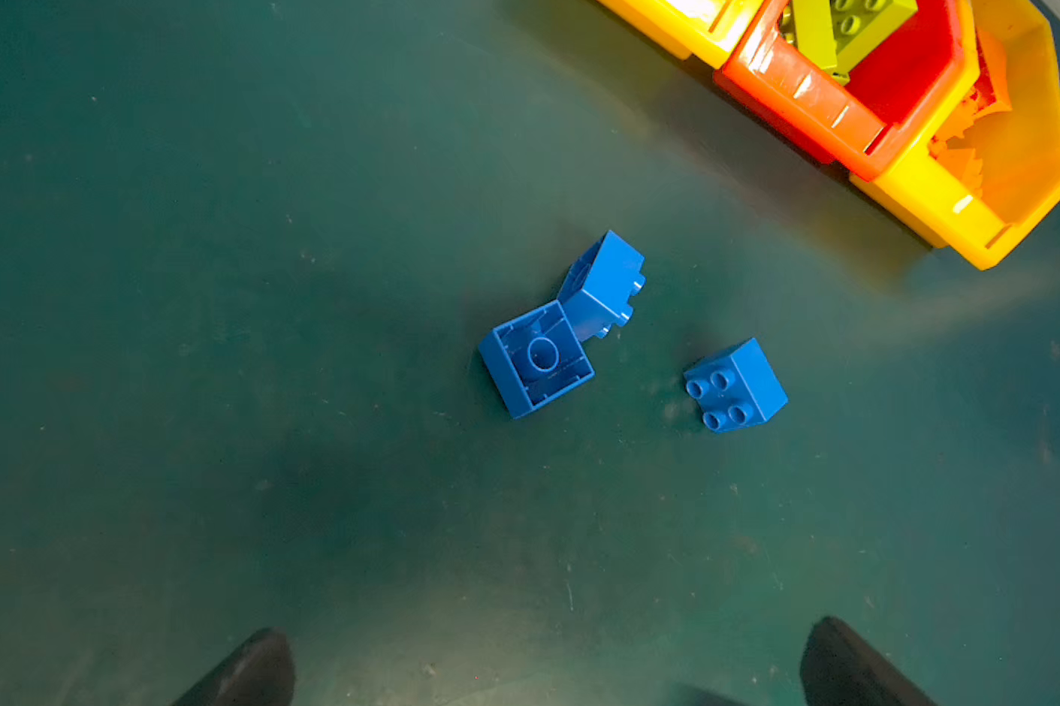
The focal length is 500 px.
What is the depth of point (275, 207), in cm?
18.3
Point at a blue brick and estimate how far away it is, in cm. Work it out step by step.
Position in the image: (733, 384)
Edge pixels: (701, 408), (772, 370)
Apparent size = √((772 − 701)² + (408 − 370)²) = 81 px
Real size ≈ 3.5 cm
Depth = focal length × real size ÷ apparent size = 500 × 3.5 ÷ 81 = 21.6 cm
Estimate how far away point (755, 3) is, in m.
0.259
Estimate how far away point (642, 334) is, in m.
0.237
